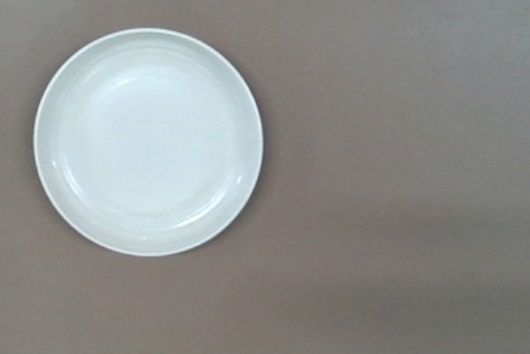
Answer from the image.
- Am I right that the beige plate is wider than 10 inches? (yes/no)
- No
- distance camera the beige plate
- Roughly 21.2 inches
